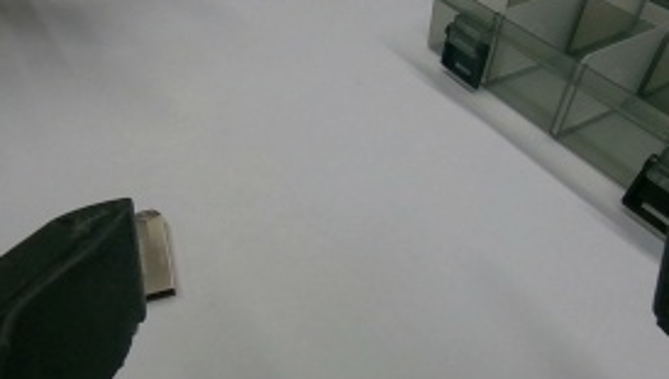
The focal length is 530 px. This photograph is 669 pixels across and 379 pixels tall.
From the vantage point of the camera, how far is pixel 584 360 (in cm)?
16.8

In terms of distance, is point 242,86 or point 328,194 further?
point 242,86

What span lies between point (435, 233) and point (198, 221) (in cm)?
9.1

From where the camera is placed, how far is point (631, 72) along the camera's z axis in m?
0.247

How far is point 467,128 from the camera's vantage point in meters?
0.252

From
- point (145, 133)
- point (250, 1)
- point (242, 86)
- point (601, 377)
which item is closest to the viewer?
point (601, 377)

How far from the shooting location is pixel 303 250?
0.645 feet

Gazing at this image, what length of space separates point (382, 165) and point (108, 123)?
12.7cm

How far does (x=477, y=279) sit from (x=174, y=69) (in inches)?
7.40

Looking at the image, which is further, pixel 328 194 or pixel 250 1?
pixel 250 1

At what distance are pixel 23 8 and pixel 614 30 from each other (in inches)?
13.13

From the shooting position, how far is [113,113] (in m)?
0.251

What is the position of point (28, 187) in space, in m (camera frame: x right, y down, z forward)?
(-0.122, -0.001, 0.215)

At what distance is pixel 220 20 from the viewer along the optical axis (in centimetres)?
31.9

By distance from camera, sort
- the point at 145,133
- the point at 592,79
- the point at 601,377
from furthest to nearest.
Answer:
the point at 145,133, the point at 592,79, the point at 601,377

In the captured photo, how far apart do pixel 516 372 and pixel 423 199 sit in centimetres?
7.8

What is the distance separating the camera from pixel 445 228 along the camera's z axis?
0.677 feet

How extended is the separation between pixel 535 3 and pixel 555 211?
0.109m

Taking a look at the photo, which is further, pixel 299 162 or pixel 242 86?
pixel 242 86

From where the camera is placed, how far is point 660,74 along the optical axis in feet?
0.830

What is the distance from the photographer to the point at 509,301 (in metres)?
0.183

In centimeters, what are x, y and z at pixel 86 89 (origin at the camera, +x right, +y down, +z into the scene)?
(-12.1, -4.9, 26.4)

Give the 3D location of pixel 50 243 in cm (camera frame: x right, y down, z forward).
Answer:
(-3.7, 0.7, 7.0)
